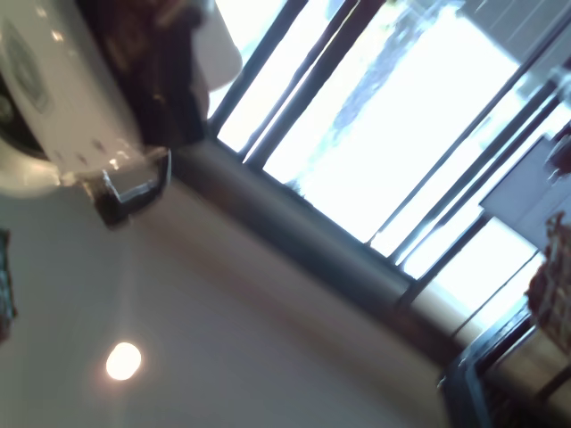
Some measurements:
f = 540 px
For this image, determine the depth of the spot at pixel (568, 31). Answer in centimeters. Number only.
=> 276.6
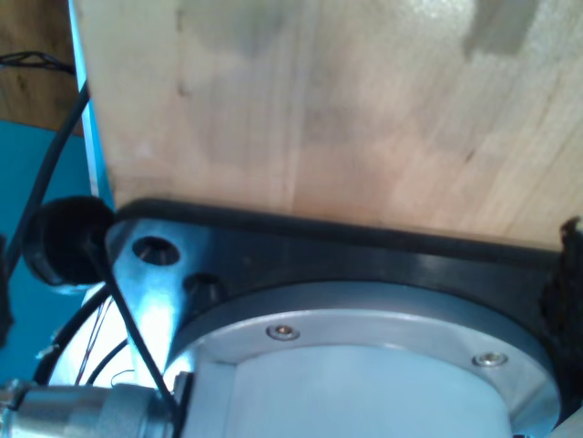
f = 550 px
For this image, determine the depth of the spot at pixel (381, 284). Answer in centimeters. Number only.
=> 13.3
